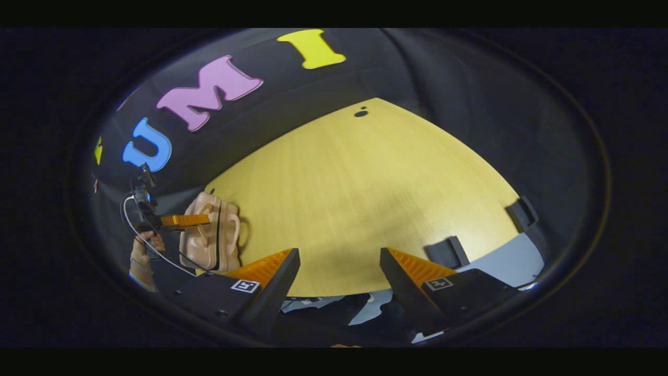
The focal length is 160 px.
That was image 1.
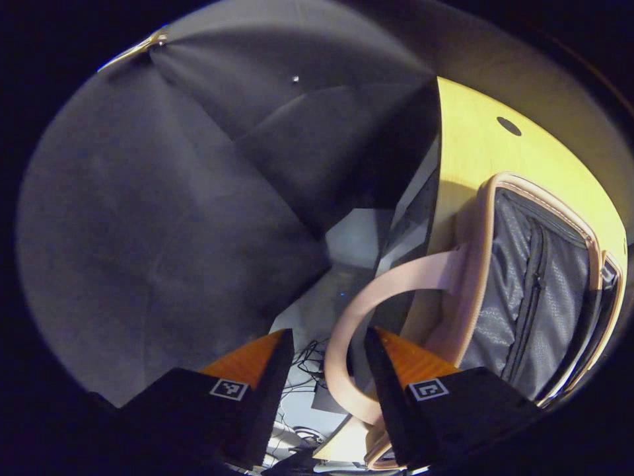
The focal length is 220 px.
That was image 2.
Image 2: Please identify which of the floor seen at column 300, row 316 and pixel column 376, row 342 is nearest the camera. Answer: pixel column 376, row 342
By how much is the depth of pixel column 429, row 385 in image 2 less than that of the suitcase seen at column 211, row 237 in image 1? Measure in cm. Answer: 26.5
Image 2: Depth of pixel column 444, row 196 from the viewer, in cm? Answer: 19.0
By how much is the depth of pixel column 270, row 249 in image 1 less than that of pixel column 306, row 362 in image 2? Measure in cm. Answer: 33.8
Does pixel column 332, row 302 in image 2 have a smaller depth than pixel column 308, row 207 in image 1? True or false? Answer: false
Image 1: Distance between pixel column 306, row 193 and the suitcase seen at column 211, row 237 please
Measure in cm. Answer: 31.2
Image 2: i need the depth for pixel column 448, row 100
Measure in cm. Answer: 23.9
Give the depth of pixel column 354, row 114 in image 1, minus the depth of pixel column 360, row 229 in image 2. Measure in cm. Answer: -40.7
